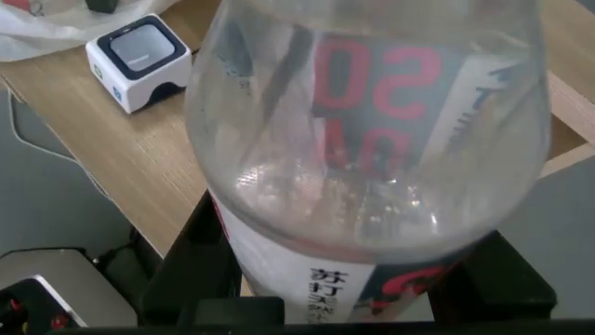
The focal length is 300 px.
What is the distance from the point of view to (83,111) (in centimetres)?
41.2

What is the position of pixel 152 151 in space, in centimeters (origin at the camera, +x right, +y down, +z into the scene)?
(-19.8, -2.0, 41.4)

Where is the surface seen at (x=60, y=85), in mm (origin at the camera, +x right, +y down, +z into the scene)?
(-327, -112, 419)

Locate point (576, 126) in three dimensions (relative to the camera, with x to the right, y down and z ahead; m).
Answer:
(0.271, -0.039, 0.296)

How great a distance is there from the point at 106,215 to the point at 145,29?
0.80 m

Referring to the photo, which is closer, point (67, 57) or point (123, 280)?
point (67, 57)

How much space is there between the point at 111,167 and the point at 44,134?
0.95 m

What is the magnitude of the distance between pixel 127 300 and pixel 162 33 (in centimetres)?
84.0

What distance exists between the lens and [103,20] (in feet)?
1.58

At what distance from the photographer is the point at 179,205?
39.2 cm

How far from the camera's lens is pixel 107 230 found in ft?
3.22

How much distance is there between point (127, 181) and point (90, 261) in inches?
29.38

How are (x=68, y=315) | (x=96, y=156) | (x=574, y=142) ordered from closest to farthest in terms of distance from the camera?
(x=574, y=142), (x=96, y=156), (x=68, y=315)

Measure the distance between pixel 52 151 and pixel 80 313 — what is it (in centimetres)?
55.3

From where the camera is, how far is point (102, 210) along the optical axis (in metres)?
1.00

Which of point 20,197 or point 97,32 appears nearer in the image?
point 97,32

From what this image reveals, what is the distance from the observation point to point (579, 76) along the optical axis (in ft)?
1.01

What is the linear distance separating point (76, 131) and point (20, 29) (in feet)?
0.52

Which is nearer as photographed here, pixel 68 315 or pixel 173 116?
pixel 173 116

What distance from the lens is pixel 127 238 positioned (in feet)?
3.26

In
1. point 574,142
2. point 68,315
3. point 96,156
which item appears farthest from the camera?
point 68,315

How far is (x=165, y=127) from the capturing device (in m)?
0.43

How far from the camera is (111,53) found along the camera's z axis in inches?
15.66
